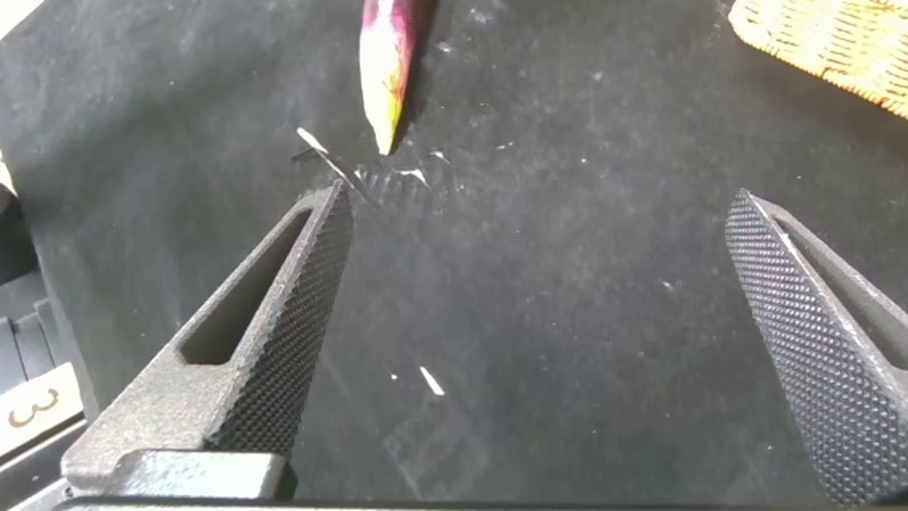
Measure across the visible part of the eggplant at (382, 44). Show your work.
Physical size ~ 4.3 cm
Endpoints: (358, 40), (420, 50)
Size in the image = sqrt((420 - 358)**2 + (50 - 40)**2) = 63 px
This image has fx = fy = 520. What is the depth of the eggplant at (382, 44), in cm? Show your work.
Distance from the camera = focal length * physical size / size in the image = 520 * 4.3 / 63 = 35.5 cm
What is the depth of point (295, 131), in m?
0.393
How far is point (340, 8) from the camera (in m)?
0.433
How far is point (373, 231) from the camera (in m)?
0.336
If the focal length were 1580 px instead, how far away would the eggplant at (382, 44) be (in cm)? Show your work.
Distance from the camera = focal length * physical size / size in the image = 1580 * 4.3 / 63 = 107.8 cm
